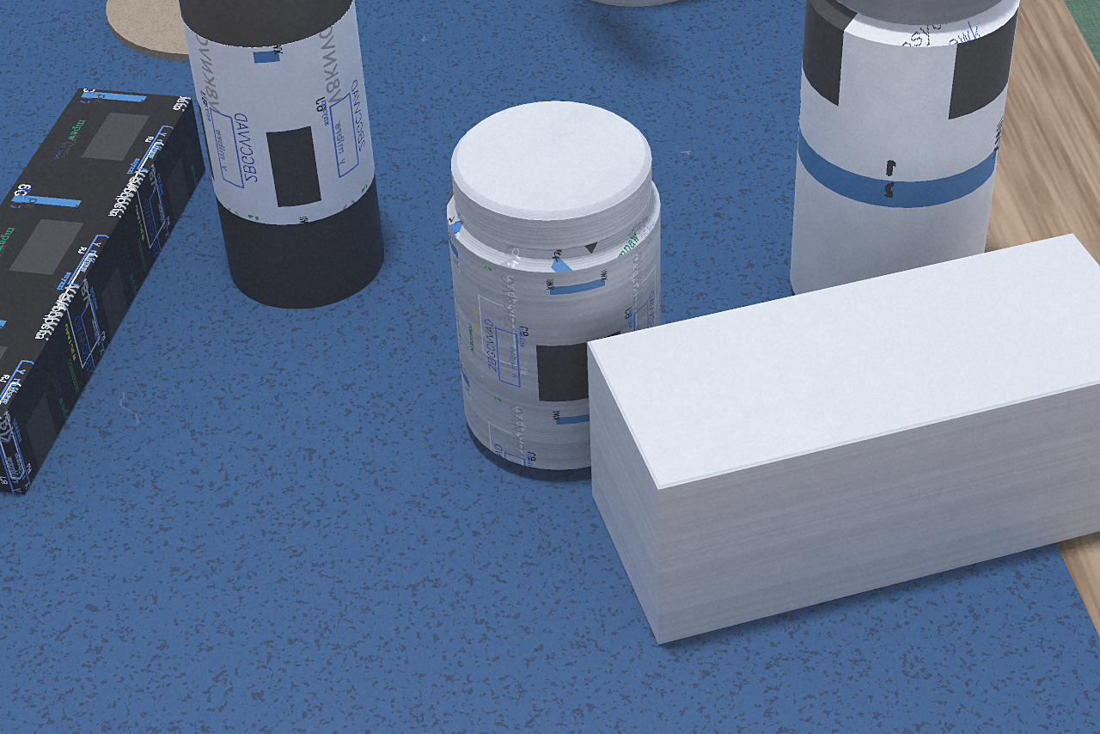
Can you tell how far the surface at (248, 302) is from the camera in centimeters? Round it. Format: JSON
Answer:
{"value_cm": 73}
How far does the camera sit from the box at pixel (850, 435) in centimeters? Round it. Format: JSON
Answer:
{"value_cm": 57}
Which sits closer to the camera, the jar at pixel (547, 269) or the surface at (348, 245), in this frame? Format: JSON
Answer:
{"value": "jar at pixel (547, 269)"}
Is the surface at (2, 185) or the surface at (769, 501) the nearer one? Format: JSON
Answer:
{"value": "surface at (769, 501)"}
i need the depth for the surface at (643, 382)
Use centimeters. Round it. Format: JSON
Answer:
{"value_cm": 59}
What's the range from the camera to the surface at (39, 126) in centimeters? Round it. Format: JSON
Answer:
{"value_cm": 83}
